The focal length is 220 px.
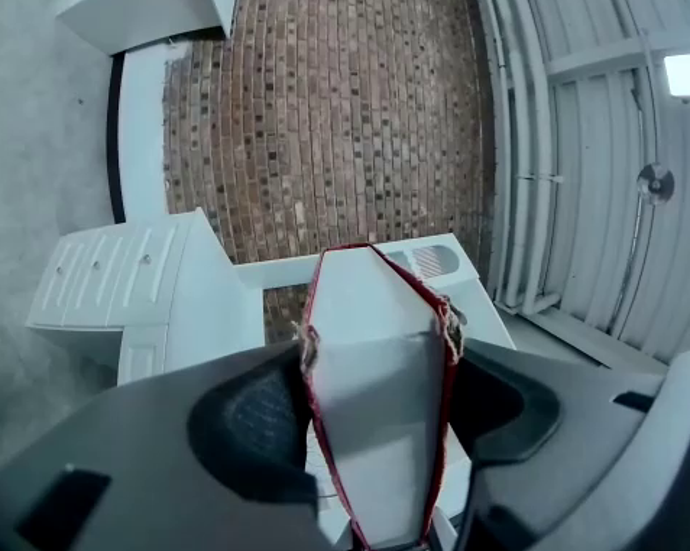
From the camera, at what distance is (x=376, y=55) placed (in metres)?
0.922

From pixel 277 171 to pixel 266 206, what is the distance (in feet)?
0.655

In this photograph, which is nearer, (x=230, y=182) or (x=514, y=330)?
(x=230, y=182)

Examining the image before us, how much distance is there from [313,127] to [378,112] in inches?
16.31

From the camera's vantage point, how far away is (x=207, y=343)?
2.230 ft

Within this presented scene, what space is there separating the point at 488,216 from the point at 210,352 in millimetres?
1965

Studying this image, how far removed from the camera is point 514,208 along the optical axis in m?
1.320

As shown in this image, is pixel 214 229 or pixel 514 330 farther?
pixel 514 330

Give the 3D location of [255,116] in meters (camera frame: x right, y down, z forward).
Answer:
(-0.514, -0.824, 0.964)

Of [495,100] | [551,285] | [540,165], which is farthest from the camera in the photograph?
[551,285]

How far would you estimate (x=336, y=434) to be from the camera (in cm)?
7.7

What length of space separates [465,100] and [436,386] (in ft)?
6.170

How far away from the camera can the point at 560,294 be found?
137.2 centimetres

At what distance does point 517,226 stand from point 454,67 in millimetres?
1297

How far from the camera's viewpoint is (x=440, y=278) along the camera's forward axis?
1011 mm

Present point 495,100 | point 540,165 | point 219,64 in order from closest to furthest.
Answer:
point 219,64 < point 540,165 < point 495,100

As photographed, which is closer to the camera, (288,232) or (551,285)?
(288,232)

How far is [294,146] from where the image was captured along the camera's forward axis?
3.520 feet

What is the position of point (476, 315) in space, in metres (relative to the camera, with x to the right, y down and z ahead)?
(0.688, 0.239, 1.053)

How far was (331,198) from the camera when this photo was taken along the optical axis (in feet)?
4.012

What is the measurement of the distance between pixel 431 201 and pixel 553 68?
4.517 feet

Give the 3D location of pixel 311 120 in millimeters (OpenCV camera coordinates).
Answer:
(-210, -843, 1032)

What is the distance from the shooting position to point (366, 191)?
4.098 ft
